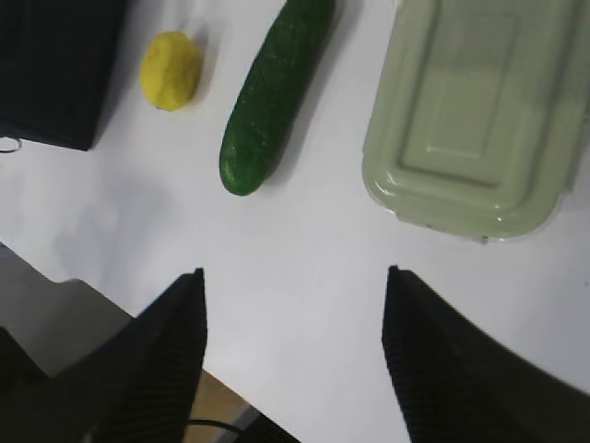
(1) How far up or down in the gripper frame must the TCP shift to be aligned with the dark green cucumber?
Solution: Up by 0.025 m.
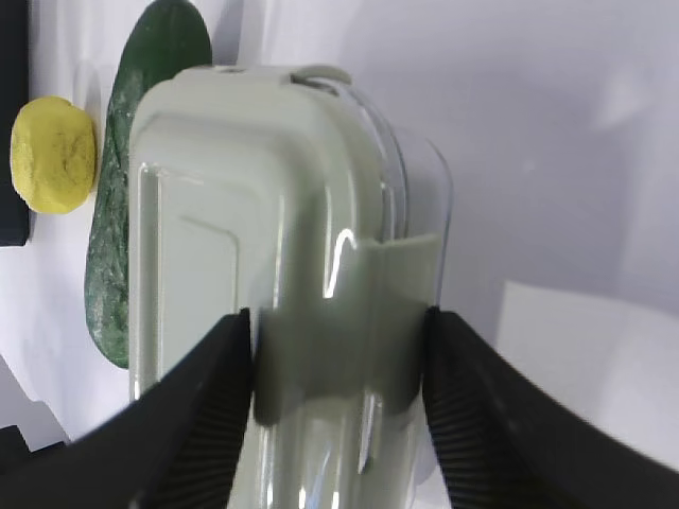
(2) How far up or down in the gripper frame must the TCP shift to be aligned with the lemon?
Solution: Up by 0.002 m.
